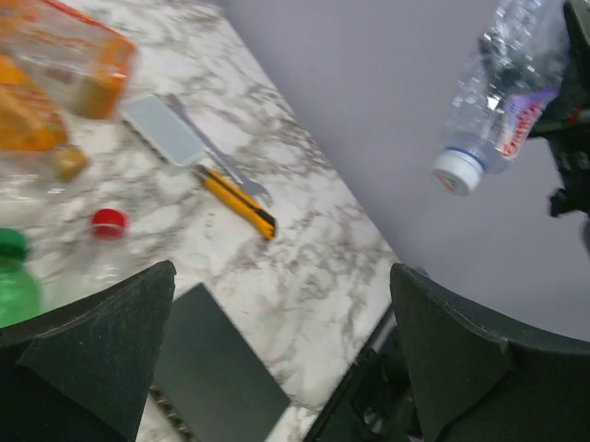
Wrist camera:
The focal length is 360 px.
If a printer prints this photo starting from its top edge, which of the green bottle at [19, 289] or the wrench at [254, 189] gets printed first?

the wrench

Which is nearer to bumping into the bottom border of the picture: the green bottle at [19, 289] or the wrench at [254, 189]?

the green bottle

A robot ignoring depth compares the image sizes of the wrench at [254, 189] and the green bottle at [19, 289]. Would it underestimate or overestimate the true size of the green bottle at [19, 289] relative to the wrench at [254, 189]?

overestimate

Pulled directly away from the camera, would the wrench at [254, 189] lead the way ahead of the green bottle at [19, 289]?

yes

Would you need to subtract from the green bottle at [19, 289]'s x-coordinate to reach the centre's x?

no

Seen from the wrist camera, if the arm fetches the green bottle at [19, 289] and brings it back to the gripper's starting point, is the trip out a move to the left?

yes

